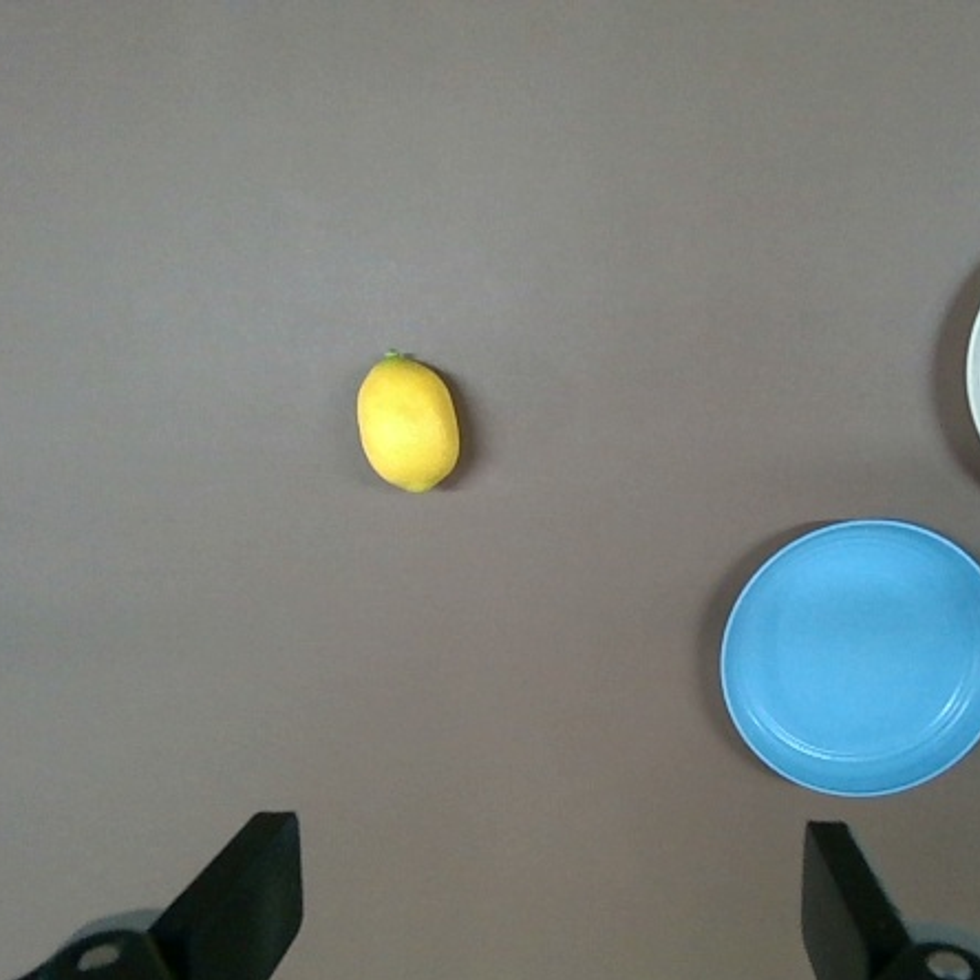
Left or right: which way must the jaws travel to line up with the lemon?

left

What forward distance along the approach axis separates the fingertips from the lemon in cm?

38.1

